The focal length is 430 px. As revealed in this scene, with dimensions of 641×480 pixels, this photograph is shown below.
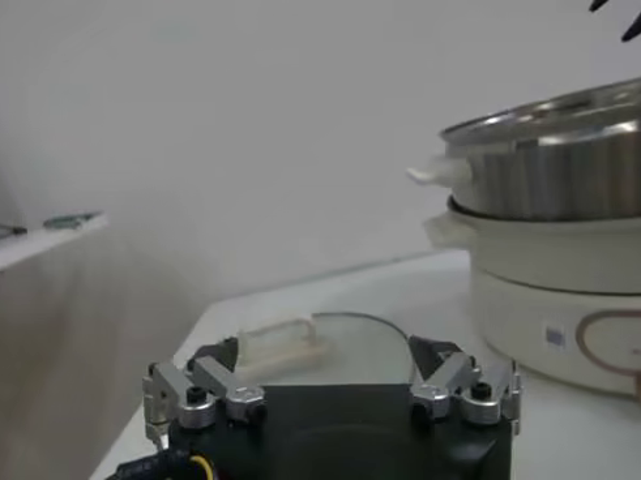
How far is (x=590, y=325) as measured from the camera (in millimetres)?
323

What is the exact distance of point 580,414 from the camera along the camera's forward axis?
334mm

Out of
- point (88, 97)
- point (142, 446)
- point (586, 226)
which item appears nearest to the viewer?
point (586, 226)

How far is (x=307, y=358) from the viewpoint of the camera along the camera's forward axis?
0.46 meters

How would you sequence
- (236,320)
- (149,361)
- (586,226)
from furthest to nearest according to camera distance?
1. (149,361)
2. (236,320)
3. (586,226)

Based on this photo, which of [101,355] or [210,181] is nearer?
[210,181]

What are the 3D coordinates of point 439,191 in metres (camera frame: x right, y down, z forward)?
(0.201, -0.083, 0.739)

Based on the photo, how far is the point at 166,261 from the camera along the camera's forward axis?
0.79m

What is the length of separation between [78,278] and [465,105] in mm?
765

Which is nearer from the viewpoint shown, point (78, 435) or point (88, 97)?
point (88, 97)

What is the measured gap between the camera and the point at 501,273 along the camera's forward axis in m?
0.38

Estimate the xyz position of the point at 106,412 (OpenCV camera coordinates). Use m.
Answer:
(-0.449, 0.362, 0.871)

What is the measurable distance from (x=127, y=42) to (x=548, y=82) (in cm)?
68.7

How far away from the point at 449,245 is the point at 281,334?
0.22 metres

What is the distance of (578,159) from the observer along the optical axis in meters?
0.29

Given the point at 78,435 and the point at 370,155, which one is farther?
the point at 78,435

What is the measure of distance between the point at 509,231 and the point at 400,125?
16.15 inches

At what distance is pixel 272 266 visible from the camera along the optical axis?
783mm

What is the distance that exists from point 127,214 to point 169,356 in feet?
0.95

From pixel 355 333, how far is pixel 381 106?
37.9cm

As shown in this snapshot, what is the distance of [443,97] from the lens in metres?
0.70

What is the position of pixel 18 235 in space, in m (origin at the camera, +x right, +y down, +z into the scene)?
(-0.476, -0.007, 0.651)

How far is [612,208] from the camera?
28.9 centimetres
